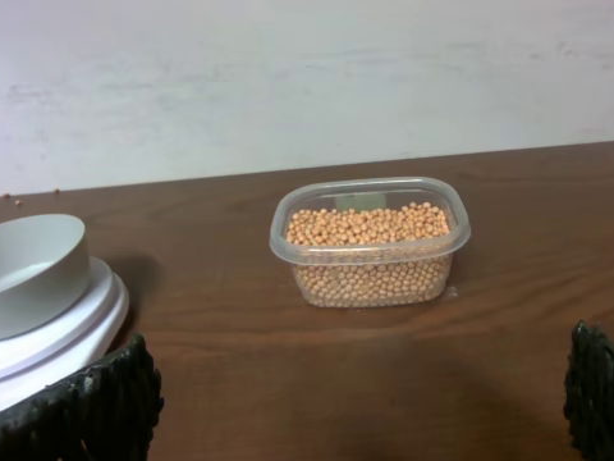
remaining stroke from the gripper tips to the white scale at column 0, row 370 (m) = 0.141
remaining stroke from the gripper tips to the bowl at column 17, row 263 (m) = 0.239
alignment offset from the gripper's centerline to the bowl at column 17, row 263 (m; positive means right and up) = (-0.294, -0.105)
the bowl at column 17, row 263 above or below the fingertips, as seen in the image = above
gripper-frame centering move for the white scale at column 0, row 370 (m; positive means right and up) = (-0.241, -0.134)
